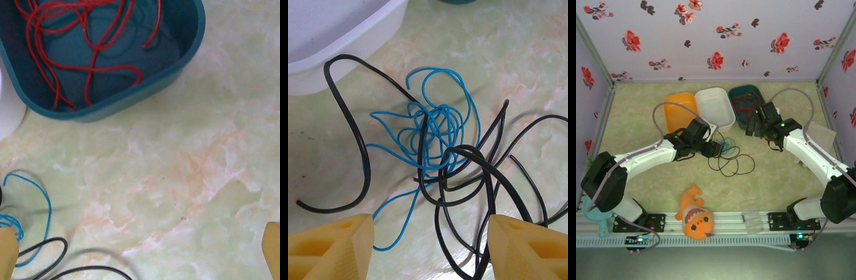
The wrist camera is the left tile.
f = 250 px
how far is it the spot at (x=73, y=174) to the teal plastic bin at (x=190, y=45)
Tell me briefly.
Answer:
My estimate is 0.162 metres.
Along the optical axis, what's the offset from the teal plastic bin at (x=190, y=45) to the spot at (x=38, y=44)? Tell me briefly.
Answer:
Roughly 0.061 metres farther from the camera.
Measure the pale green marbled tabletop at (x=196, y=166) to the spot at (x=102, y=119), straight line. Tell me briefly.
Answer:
roughly 0.105 metres
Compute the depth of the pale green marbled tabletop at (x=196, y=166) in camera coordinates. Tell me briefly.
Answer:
It's about 0.239 metres away.
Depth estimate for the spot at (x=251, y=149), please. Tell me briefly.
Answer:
Roughly 0.237 metres from the viewpoint.
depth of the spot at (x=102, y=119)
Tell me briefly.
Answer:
That's 0.254 metres.
